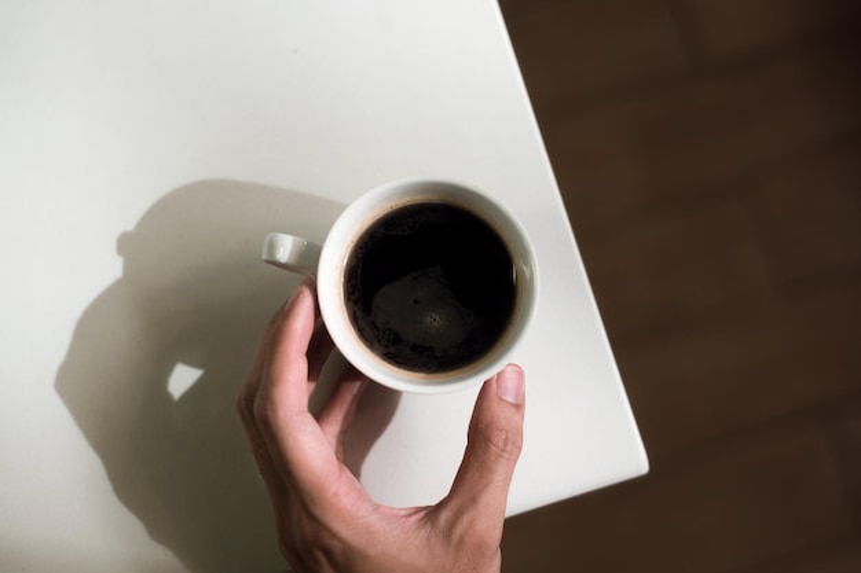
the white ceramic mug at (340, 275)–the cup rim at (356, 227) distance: 21 millimeters
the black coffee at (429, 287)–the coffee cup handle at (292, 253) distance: 73 millimeters
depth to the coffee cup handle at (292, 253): 309 millimeters
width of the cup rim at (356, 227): 84 millimeters
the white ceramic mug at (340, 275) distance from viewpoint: 342 millimeters
